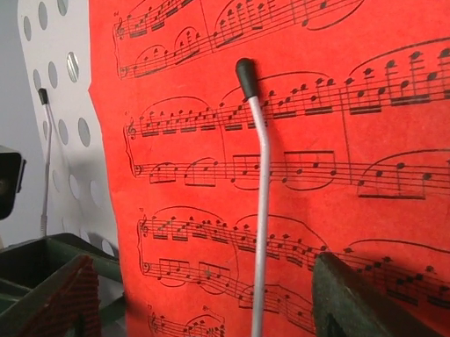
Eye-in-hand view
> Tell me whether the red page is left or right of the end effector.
Right
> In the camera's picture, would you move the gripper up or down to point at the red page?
Up
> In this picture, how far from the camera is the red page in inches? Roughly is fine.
3 inches
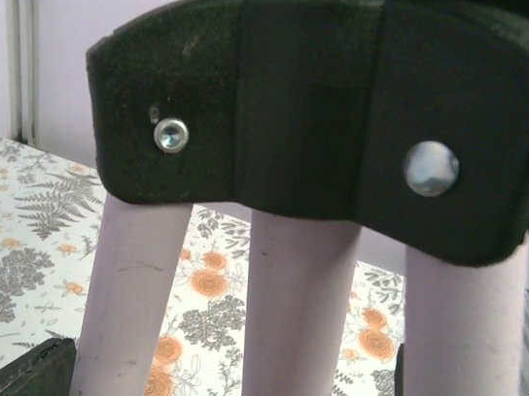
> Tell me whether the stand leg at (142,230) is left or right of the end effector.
Left
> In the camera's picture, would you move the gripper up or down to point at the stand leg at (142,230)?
Up
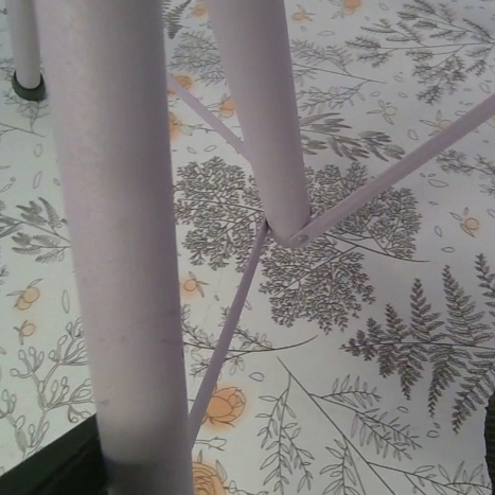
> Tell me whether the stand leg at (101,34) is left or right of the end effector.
Left
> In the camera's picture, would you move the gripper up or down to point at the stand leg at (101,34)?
Up
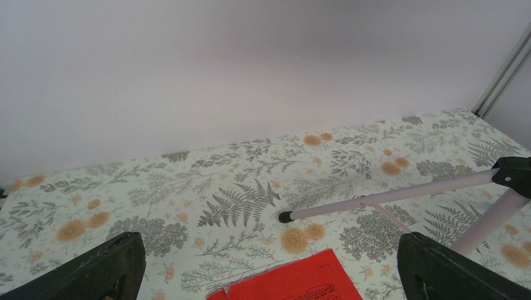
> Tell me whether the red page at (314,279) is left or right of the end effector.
Right
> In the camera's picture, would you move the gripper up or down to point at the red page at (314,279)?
Down
